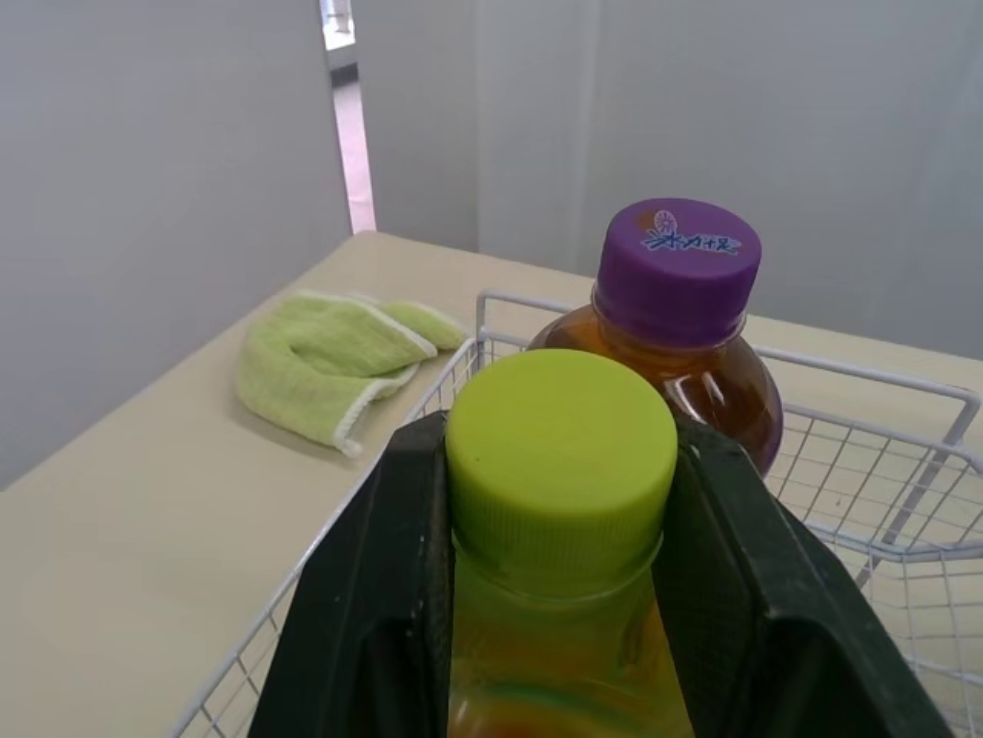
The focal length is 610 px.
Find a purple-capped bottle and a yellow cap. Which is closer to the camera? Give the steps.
Purple-capped bottle: pixel (681, 260), depth ≈ 10.1 cm
Yellow cap: pixel (561, 438), depth ≈ 7.7 cm
Compare the depths: 7.7 < 10.1
Answer: yellow cap
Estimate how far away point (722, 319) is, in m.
0.105
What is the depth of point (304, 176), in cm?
79.7
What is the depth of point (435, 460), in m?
0.077
